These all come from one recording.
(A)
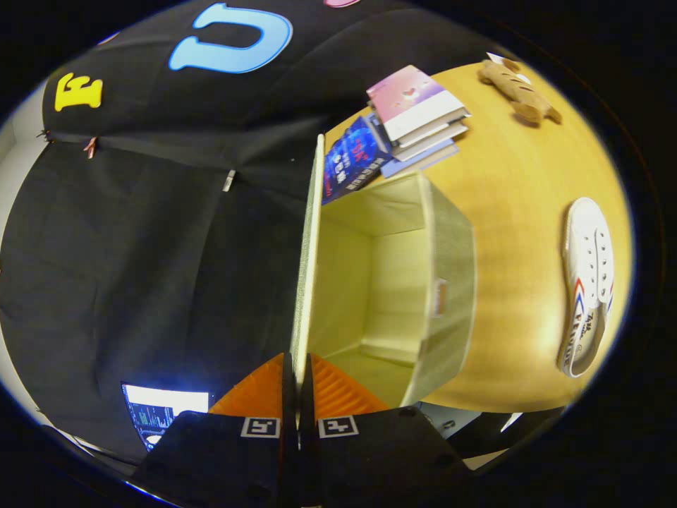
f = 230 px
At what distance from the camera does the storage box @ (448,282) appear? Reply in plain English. In this image, the depth of the storage box @ (448,282) is roughly 8.6 in.
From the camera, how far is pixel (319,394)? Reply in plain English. Seen from the camera, pixel (319,394) lies at a depth of 3.5 in.
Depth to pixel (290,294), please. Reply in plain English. Pixel (290,294) sits 38.5 in from the camera.
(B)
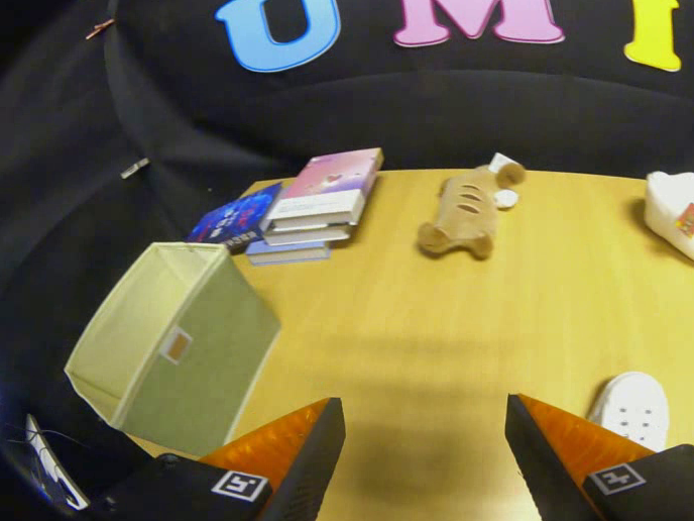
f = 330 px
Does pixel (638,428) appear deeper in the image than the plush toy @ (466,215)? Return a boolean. false
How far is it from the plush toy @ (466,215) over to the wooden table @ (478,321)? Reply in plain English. The plush toy @ (466,215) and the wooden table @ (478,321) are 7.3 in apart.
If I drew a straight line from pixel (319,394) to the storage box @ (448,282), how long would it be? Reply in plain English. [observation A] A string stretched from pixel (319,394) to the storage box @ (448,282) would measure 7.2 in.
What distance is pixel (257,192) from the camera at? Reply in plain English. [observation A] The depth at pixel (257,192) is 38.4 in.
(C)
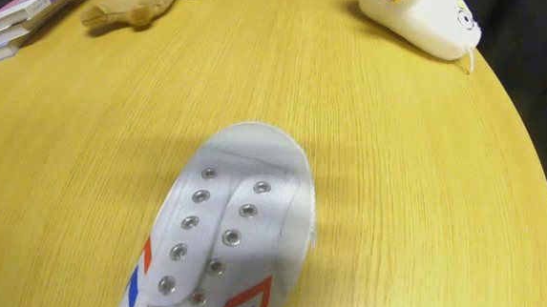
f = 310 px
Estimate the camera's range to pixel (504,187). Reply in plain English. Pixel (504,187) sits 8.9 in from the camera.
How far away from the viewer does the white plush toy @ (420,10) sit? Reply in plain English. The white plush toy @ (420,10) lies at roughly 11.8 in from the camera.
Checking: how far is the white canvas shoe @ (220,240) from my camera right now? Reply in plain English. The white canvas shoe @ (220,240) lies at roughly 5.6 in from the camera.
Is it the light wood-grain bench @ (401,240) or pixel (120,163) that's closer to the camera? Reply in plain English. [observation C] Depth-wise, of the light wood-grain bench @ (401,240) and pixel (120,163), the nearer is the light wood-grain bench @ (401,240).
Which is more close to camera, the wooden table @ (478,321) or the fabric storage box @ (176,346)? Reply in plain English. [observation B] In the comparison between the wooden table @ (478,321) and the fabric storage box @ (176,346), the closer to the camera is the fabric storage box.
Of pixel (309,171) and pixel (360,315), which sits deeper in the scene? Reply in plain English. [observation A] Depth comparison of pixel (309,171) and pixel (360,315): the farther is pixel (309,171).
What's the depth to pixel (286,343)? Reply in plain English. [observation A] From where the picture was taken, pixel (286,343) is about 36.1 in away.
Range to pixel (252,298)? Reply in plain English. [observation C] Pixel (252,298) lies at roughly 5.0 in from the camera.
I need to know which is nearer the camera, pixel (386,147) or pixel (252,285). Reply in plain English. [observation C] Between pixel (386,147) and pixel (252,285), the one closer to the camera is pixel (252,285).
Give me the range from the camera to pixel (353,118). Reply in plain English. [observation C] The estimated depth of pixel (353,118) from the camera is 10.4 in.
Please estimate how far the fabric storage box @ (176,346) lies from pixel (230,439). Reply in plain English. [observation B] Measured in 3D, the distance from the fabric storage box @ (176,346) to pixel (230,439) is 6.7 in.
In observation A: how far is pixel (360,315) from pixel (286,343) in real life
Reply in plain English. The segment joining pixel (286,343) and pixel (360,315) has a length of 25.0 in.
